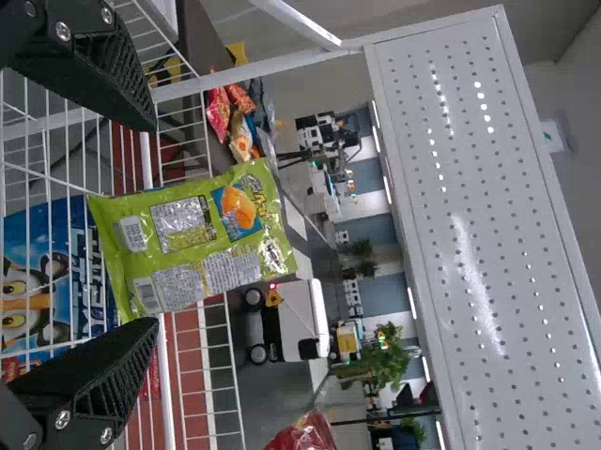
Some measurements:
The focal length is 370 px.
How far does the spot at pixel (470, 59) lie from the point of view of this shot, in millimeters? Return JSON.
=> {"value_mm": 487}
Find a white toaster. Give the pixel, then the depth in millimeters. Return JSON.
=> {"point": null, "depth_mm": null}
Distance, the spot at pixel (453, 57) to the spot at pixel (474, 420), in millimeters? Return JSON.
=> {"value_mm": 453}
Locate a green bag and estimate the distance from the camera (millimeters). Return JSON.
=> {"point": [198, 239], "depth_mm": 432}
